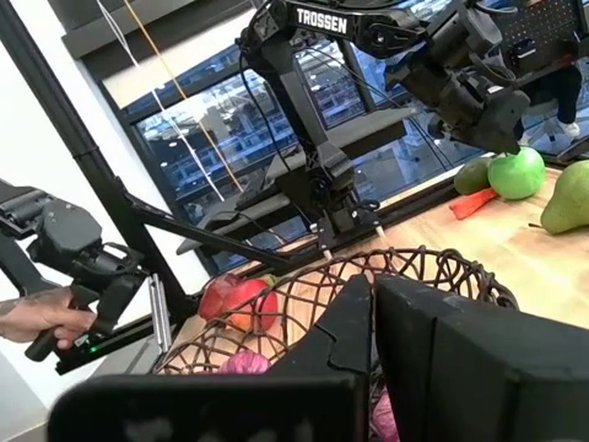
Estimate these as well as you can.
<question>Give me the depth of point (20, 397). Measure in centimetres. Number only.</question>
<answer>276.5</answer>
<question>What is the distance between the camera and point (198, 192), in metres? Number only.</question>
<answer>3.850</answer>
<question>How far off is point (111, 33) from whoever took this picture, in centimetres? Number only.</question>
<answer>347.8</answer>
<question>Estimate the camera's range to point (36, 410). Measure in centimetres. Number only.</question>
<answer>279.3</answer>
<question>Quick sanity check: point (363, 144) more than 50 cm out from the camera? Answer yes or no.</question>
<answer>yes</answer>
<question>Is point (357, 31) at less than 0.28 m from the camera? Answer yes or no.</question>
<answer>no</answer>
